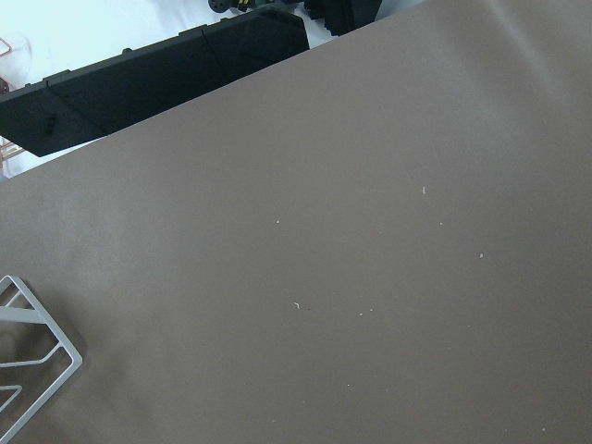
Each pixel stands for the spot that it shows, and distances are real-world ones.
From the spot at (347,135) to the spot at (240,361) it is 0.251 metres.
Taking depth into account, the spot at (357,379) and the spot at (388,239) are 0.133 metres apart.
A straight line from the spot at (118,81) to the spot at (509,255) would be 0.456 metres long.
